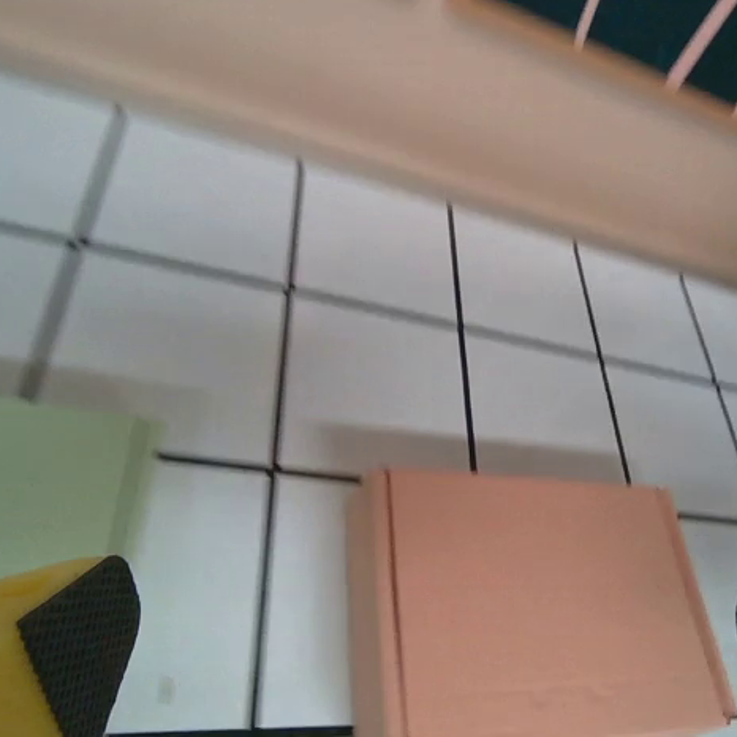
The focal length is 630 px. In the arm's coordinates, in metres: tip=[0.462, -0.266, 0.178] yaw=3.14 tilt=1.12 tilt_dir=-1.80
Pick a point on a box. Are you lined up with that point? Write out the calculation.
Box: at (524, 606)
Going straight down, the gripper lands at: (227, 705)
Error right in the picture ≈ 0.098 m
Error up in the picture ≈ 0.035 m
Picture right, in the arm's axes = (cos(yaw), sin(yaw)) = (cos(3.14), sin(3.14)) = (-1.000, 0.002)
Picture up, in the arm's axes = (-sin(yaw), cos(yaw)) = (-0.002, -1.000)
Move = error right × picture right + error up × picture up = 0.098 × (-1.000, 0.002) + 0.035 × (-0.002, -1.000) = (-0.098, -0.035) m
Target = tip + move = (0.462, -0.266) + (-0.098, -0.035) = (0.364, -0.301) m
Distance to move = √((-0.098)² + (-0.035)²) = 0.104 m
Lined up (within 0.02 m)? 0.104 ≥ 0.02, so no
